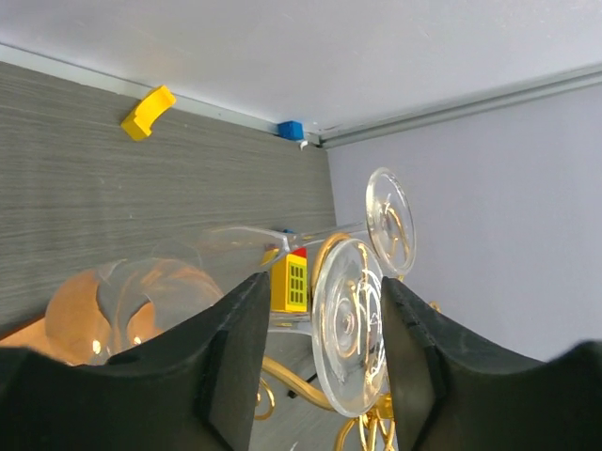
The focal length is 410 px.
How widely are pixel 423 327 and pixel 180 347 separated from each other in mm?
52

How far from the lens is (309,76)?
0.59 m

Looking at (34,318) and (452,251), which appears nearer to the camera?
(34,318)

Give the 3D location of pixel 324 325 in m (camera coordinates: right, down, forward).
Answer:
(0.009, 0.038, 0.153)

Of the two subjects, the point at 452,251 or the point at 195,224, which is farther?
the point at 452,251

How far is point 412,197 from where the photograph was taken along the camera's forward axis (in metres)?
0.88

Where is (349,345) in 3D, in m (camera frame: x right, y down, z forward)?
(0.020, 0.048, 0.162)

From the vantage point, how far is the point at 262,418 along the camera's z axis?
627 millimetres

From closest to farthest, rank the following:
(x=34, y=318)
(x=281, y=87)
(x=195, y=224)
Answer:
(x=34, y=318), (x=195, y=224), (x=281, y=87)

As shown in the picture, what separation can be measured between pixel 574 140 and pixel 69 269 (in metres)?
0.83

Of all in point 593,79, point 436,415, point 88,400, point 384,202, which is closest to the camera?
point 88,400

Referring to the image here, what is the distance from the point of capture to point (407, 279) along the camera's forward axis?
2.951 ft

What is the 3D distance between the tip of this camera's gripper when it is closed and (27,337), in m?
0.33

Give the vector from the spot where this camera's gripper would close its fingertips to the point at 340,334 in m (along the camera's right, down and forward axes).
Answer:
(0.008, 0.024, 0.009)

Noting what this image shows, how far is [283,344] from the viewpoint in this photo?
708 mm

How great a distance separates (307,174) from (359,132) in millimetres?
170

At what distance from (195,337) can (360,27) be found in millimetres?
460

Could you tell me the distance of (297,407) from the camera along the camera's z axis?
2.366ft

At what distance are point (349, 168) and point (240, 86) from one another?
420 millimetres

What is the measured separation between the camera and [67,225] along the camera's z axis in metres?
0.42

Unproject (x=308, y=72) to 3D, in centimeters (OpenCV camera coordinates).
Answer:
(1.1, -21.7, 57.6)

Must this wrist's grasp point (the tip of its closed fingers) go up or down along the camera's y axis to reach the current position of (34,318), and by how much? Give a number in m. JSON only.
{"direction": "down", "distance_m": 0.065}

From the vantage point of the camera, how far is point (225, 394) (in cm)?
8.7

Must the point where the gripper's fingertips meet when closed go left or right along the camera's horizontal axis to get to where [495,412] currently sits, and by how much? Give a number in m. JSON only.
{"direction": "right", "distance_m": 0.017}

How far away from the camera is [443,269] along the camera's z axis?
0.86 metres

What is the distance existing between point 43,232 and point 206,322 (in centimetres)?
37.8
